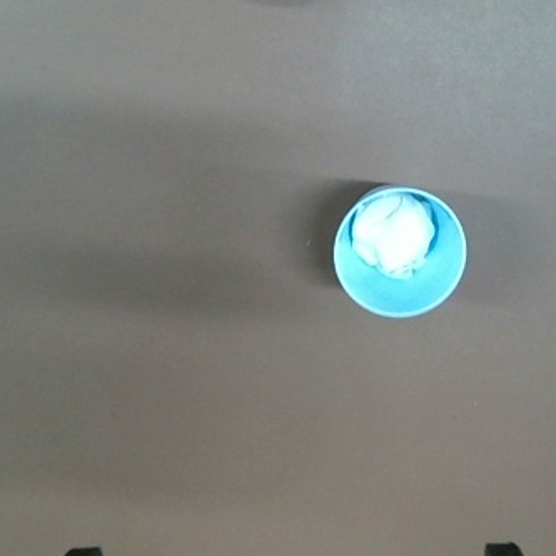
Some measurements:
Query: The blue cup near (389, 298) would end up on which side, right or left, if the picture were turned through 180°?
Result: Left.
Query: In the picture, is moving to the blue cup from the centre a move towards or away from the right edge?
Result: Towards.
